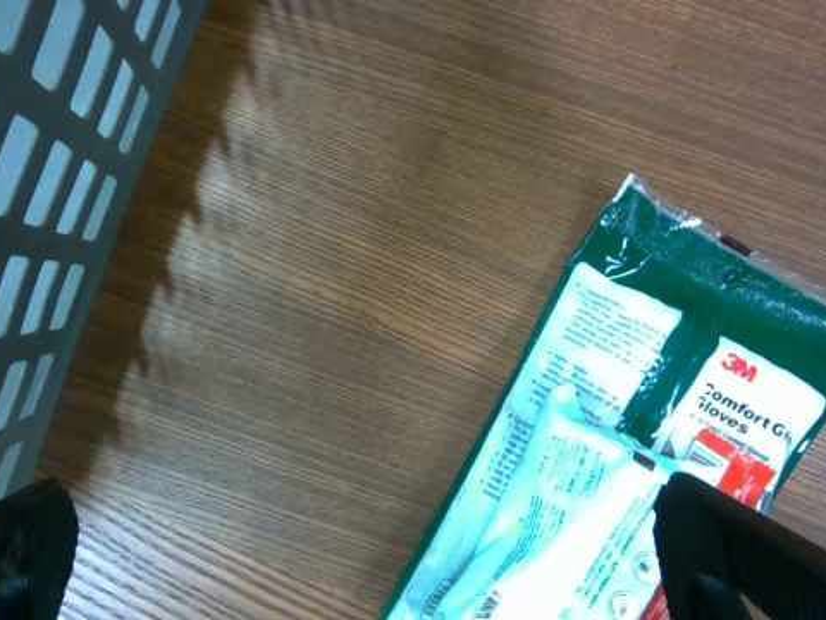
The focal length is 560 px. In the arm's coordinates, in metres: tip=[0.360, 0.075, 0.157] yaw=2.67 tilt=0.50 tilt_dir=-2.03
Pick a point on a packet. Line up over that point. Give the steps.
Packet: pixel (702, 350)
Going straight down, the gripper lands at: (365, 397)
Error right in the image ≈ 0.153 m
Error up in the image ≈ 0.024 m
Image right, in the arm's axes = (cos(yaw), sin(yaw)) = (cos(2.67), sin(2.67)) = (-0.891, 0.454)
Image up, in the arm's axes = (-sin(yaw), cos(yaw)) = (-0.454, -0.891)
Move = error right × image right + error up × image up = 0.153 × (-0.891, 0.454) + 0.024 × (-0.454, -0.891) = (-0.147, 0.048) m
Goal = tip + move = (0.360, 0.075) + (-0.147, 0.048) = (0.213, 0.123) m
Length of the move = √((-0.147)² + 0.048²) = 0.155 m
Lined up before moving (within 0.02 m)? 0.155 ≥ 0.02, so no
